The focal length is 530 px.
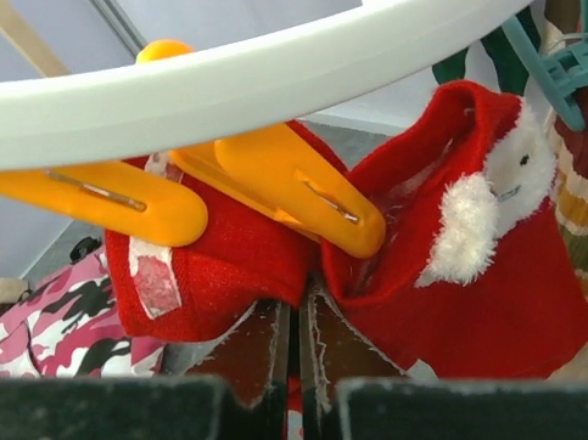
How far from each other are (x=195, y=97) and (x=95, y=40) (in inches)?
38.19

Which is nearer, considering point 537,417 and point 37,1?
point 537,417

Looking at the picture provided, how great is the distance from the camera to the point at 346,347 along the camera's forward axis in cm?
9.1

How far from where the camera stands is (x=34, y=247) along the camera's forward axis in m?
0.942

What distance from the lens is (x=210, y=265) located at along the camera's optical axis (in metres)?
0.117

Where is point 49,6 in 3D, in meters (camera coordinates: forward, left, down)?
(0.865, 0.401, -0.350)

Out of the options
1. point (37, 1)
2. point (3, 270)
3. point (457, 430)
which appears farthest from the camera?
point (3, 270)

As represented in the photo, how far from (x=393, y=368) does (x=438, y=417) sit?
0.049m

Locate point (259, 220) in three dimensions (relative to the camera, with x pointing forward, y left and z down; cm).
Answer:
(12.0, 0.8, 0.0)

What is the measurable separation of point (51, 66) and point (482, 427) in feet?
2.076

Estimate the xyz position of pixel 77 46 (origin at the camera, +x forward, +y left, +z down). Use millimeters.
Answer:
(916, 375, -301)

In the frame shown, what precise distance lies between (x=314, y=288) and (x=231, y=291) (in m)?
0.020

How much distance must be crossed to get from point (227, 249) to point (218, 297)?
0.011m

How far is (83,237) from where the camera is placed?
863 mm

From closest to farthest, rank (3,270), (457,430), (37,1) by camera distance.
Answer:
1. (457,430)
2. (37,1)
3. (3,270)

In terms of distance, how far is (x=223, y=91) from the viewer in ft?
0.261

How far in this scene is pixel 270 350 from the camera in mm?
89

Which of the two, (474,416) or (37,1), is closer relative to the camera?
(474,416)

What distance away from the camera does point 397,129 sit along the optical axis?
0.717 metres

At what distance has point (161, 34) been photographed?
3.049 feet

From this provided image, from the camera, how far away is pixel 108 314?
2.225 ft
